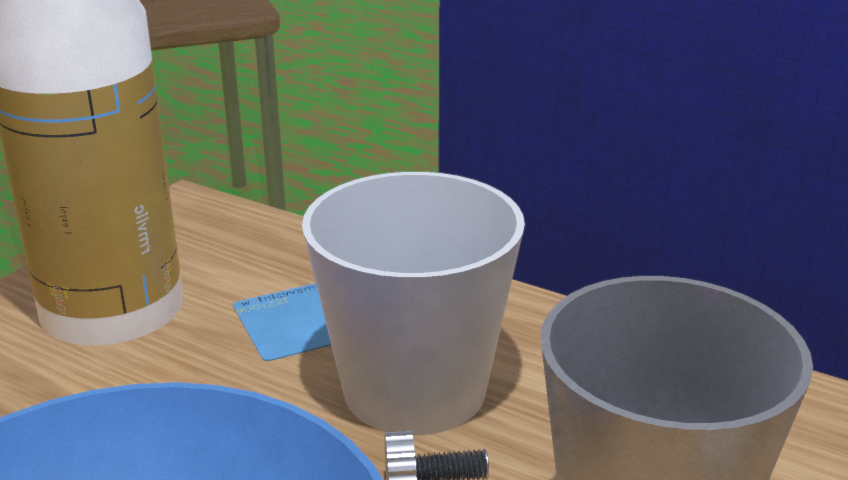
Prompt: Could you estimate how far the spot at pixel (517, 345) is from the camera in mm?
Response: 502

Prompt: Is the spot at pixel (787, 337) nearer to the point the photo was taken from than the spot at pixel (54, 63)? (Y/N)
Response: Y

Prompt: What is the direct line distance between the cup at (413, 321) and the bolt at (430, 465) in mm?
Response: 54

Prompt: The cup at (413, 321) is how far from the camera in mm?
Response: 407

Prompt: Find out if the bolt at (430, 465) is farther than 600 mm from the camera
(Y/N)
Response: N

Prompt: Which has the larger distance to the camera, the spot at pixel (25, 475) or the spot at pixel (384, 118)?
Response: spot at pixel (384, 118)

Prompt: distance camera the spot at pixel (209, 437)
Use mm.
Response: 404

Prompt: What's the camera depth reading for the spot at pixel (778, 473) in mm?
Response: 425

